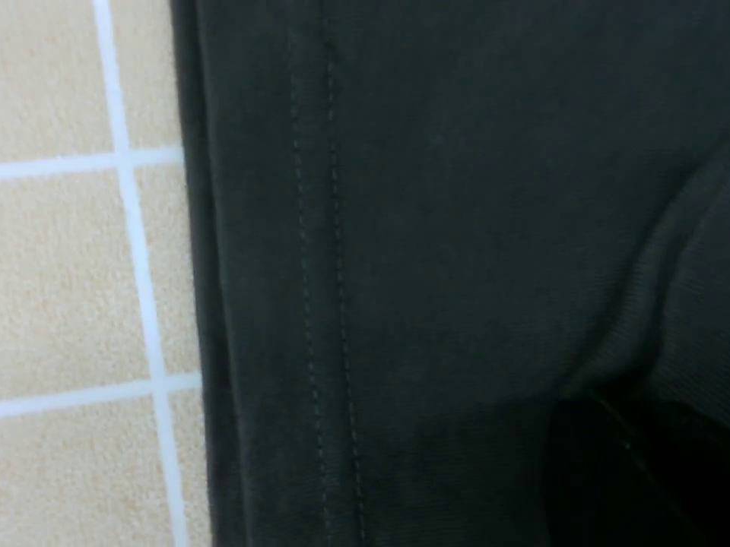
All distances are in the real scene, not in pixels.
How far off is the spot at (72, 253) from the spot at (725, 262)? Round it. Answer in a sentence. From the spot at (725, 262) to the spot at (72, 253) it is 0.11 metres.
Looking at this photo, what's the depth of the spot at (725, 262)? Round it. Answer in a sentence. Looking through the camera, the spot at (725, 262) is about 0.13 metres away.
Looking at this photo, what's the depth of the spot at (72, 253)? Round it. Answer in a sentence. The spot at (72, 253) lies at roughly 0.11 metres from the camera.
